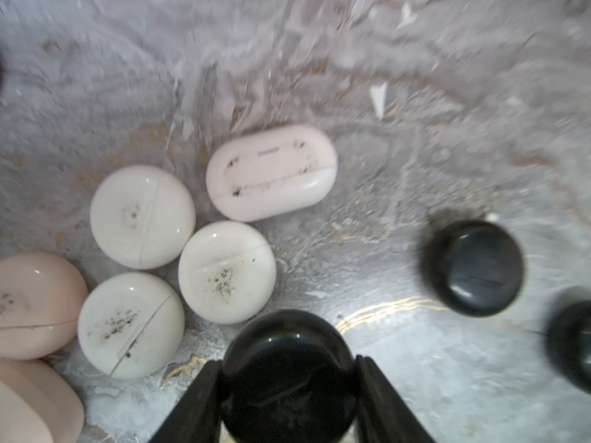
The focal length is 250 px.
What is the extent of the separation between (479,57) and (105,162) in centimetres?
21.7

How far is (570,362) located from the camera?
0.14m

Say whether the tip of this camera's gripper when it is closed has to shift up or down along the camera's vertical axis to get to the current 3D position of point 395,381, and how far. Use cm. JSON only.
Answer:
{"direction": "down", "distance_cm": 3.3}

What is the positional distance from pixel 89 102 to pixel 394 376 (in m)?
0.22

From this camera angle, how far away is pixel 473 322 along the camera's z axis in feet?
0.48

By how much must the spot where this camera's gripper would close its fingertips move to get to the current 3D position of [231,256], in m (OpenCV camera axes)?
(-0.027, -0.037, 0.021)

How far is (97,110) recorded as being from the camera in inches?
5.21

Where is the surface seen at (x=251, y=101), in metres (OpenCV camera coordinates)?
(-0.025, -0.062, 0.137)

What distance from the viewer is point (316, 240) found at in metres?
0.14

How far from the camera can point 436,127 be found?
0.14 m

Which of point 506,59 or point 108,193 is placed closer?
point 108,193

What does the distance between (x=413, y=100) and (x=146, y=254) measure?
0.527ft

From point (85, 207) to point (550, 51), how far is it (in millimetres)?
275

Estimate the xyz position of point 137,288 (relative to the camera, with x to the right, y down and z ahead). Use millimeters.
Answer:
(-75, 30, 114)

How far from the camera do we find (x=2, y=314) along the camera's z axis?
0.360 ft

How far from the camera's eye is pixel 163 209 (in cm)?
11.7

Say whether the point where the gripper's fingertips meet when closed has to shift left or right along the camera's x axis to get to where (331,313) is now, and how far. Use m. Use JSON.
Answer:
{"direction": "right", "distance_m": 0.023}

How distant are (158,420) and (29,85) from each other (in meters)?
0.18

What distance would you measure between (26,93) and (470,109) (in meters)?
0.25

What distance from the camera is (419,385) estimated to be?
0.470ft

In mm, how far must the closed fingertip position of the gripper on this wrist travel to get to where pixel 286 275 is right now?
50

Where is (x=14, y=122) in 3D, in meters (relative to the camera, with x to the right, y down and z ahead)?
(-0.152, -0.050, 0.130)

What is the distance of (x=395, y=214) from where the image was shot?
0.468 feet

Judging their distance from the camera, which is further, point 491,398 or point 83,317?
point 491,398

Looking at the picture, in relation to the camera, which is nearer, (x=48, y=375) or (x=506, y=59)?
(x=48, y=375)
